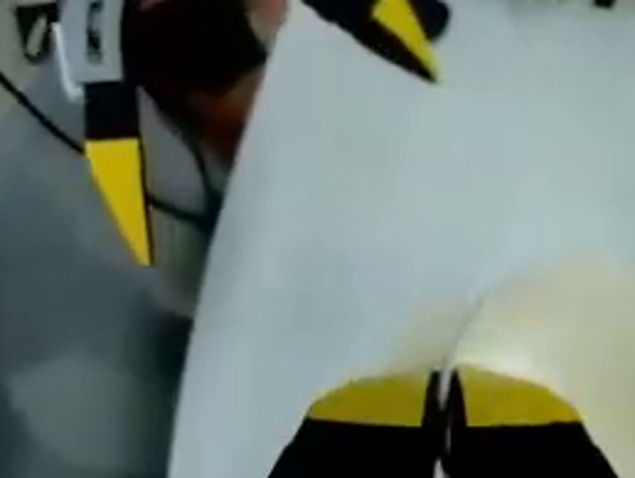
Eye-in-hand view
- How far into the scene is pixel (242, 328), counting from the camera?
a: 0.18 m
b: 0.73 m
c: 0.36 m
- c
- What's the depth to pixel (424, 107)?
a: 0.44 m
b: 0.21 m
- a
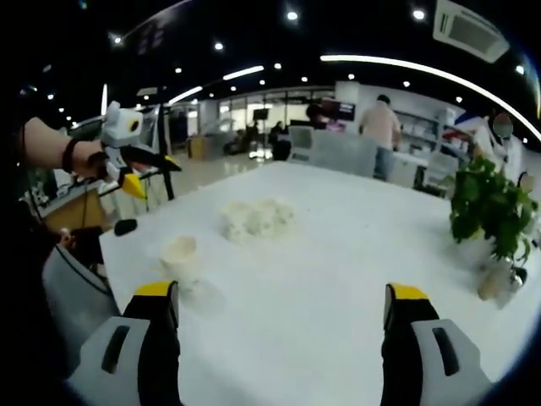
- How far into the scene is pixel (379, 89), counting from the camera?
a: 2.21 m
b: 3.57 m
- b
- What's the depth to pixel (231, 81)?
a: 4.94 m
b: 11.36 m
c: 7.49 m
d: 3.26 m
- a
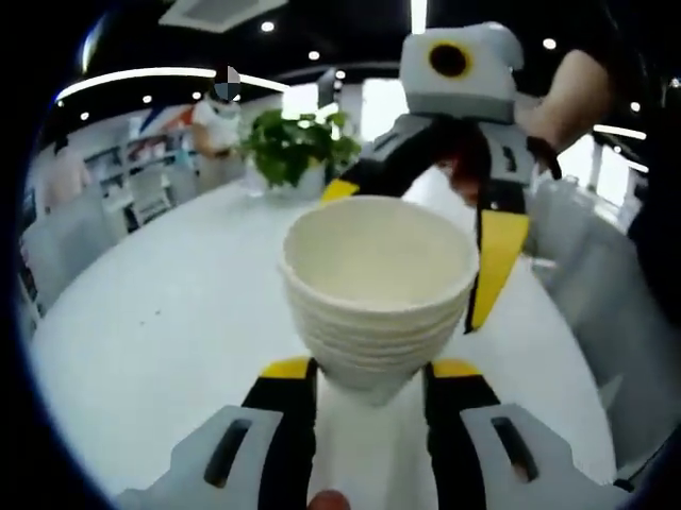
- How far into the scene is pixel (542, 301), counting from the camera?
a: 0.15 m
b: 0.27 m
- b
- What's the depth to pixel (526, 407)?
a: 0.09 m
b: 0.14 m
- b
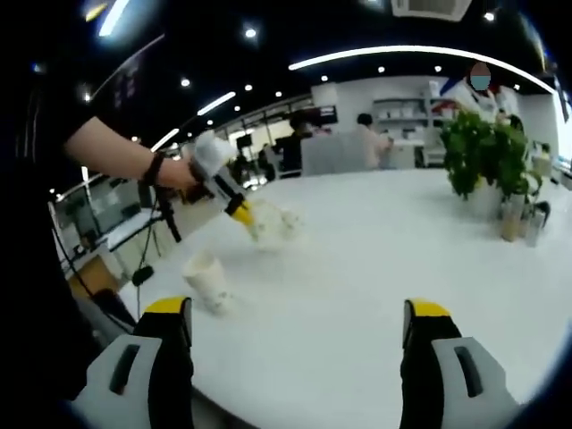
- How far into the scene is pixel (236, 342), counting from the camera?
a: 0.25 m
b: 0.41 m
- a
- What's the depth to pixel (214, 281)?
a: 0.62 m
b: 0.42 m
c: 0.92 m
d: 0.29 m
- d
